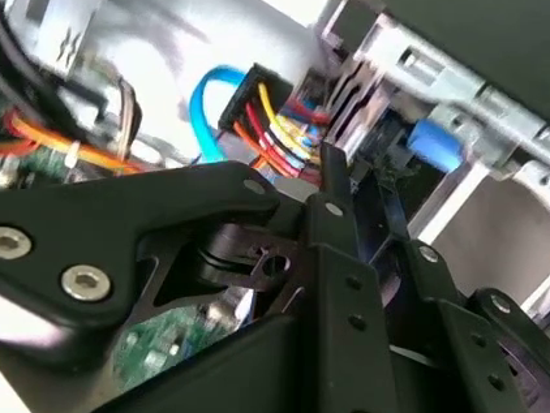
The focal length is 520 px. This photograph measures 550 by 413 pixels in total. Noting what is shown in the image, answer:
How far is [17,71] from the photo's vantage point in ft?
0.667

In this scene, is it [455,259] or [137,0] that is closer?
[455,259]

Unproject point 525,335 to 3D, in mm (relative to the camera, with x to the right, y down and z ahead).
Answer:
(54, 28, 107)

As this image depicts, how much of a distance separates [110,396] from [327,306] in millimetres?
34

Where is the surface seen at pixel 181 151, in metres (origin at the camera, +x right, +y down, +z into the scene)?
(-0.059, -0.035, 0.334)

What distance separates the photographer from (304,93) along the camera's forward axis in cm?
28.2

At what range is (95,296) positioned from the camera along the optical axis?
7.0cm

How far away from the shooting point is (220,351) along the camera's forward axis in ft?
0.244

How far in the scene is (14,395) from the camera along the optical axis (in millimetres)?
66

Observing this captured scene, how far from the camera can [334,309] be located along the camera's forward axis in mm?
82

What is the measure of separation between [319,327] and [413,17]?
0.088 meters

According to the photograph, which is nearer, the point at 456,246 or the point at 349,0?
the point at 349,0

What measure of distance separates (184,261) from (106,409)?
1.95 inches

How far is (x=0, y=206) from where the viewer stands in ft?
0.254

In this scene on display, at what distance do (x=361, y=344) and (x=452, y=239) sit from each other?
22.7 centimetres

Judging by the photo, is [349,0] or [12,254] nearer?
[12,254]

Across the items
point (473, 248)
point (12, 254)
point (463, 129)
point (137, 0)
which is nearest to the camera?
point (12, 254)

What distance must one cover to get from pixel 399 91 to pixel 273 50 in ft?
0.515

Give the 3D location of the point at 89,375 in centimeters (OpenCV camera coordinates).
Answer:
(-2.5, 2.3, 7.2)

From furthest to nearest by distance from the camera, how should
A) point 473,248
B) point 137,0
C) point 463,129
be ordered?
point 137,0
point 473,248
point 463,129

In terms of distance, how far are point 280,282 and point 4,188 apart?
258mm

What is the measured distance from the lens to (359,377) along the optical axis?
0.070 metres

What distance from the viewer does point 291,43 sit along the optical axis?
11.77 inches
